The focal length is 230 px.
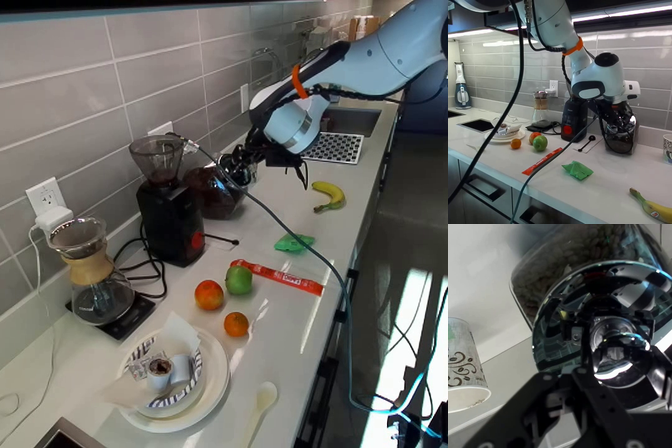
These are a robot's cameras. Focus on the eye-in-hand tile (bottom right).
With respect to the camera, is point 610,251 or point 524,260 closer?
point 610,251

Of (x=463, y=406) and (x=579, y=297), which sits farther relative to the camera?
(x=463, y=406)

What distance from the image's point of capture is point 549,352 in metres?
0.20

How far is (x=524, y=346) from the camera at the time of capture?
45.3 centimetres

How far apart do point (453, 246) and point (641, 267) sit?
194 millimetres

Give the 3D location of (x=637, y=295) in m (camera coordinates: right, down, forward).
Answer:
(0.059, -0.031, 0.170)

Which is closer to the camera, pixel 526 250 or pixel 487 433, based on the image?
pixel 487 433

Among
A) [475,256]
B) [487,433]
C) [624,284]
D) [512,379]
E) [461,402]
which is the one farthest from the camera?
[512,379]

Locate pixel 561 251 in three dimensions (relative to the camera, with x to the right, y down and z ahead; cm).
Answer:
(0.2, -7.3, 19.7)

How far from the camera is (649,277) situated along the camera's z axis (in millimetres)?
160

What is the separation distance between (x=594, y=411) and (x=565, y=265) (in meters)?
0.14

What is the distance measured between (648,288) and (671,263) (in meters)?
0.25

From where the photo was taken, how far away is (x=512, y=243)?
262 millimetres

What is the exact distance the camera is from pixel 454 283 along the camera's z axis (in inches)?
11.29

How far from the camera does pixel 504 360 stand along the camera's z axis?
18.25 inches

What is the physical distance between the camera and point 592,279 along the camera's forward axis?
0.17 meters

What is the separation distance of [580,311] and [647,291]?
0.05 meters

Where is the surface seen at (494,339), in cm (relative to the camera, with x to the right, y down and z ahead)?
(-11.6, 0.6, 42.0)

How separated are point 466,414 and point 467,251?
335 millimetres

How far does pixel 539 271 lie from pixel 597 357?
0.327ft

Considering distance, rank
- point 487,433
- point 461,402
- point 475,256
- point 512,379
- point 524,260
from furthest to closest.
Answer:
point 512,379 > point 461,402 > point 475,256 > point 524,260 > point 487,433

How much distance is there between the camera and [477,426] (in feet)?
1.54

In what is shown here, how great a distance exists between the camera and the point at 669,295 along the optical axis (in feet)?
0.55
